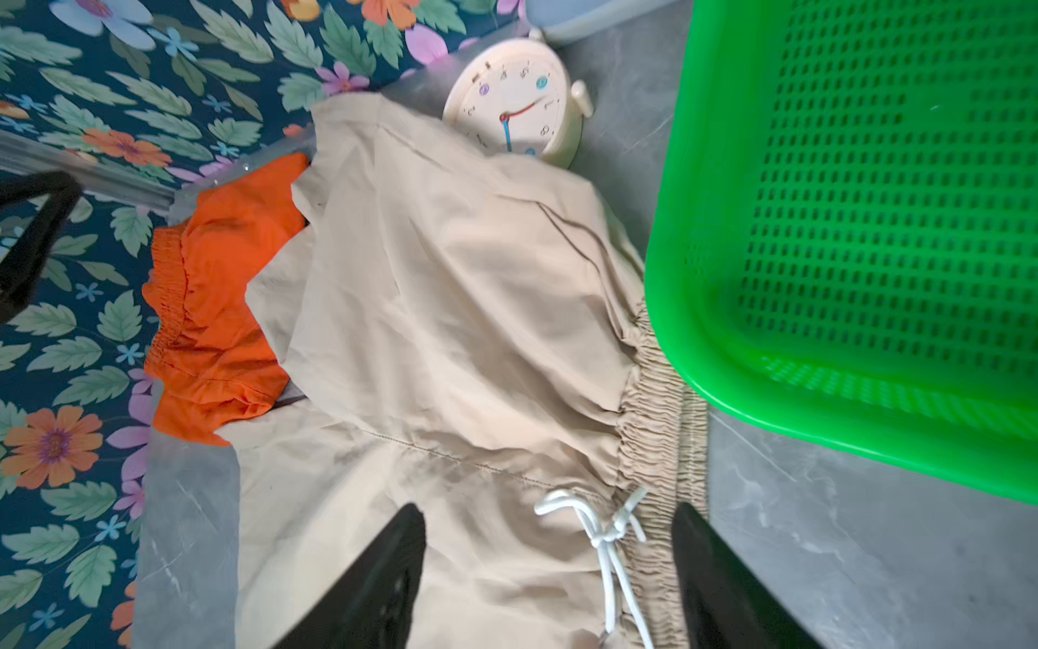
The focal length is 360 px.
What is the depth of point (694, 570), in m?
0.077
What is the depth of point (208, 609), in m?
0.449
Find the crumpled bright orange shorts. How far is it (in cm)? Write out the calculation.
Position in the image: (225, 314)
Endpoints: (204, 444), (232, 182)
Size in pixels = sqrt((232 - 204)**2 + (444 - 182)**2) = 263 px
Physical size ~ 32.6 cm
Depth = focal length * physical size / size in pixels = 360 * 32.6 / 263 = 44.6 cm
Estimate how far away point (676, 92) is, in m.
0.288
